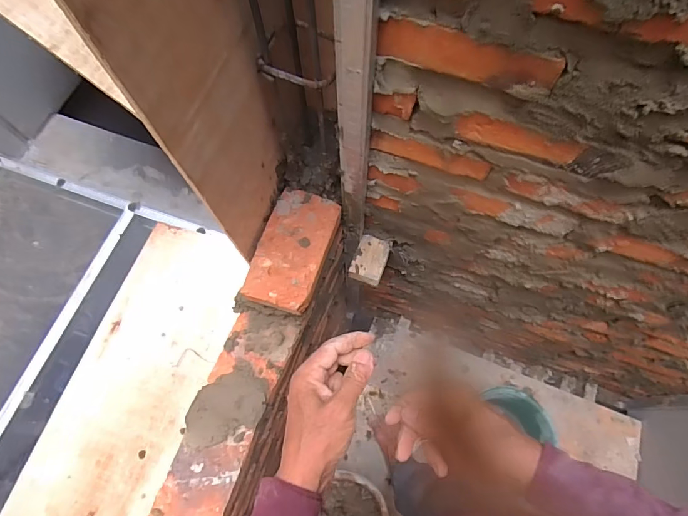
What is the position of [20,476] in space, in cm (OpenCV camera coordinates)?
(-77.7, 52.8, 101.7)

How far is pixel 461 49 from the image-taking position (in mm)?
343

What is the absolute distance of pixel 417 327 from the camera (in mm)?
1312

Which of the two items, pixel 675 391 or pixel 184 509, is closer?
pixel 184 509

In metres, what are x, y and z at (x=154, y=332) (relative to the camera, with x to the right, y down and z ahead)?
(-0.520, 0.205, 1.140)

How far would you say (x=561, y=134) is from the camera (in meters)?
0.38

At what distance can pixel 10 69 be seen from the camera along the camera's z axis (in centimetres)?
134.5

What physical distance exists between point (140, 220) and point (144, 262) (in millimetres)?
145

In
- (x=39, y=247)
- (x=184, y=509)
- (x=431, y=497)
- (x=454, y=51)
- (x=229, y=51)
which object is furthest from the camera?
(x=39, y=247)

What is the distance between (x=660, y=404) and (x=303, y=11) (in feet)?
4.35

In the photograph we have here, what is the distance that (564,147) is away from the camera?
397 mm

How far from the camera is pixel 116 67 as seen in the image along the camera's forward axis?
0.873 feet

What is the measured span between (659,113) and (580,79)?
7.6 cm

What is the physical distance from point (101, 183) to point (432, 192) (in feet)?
4.18

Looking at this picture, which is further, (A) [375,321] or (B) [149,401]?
(A) [375,321]

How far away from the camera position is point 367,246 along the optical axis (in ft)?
2.48

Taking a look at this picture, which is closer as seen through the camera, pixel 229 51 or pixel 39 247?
pixel 229 51

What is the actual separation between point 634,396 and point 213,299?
1.29 metres

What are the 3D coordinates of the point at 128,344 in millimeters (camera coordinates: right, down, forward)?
(-588, 236, 1136)

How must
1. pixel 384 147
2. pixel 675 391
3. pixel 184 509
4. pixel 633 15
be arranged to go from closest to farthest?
pixel 633 15
pixel 384 147
pixel 184 509
pixel 675 391

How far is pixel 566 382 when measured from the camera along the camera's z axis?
121.2cm

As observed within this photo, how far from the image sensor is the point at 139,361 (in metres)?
1.12

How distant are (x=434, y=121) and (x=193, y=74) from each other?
0.24m
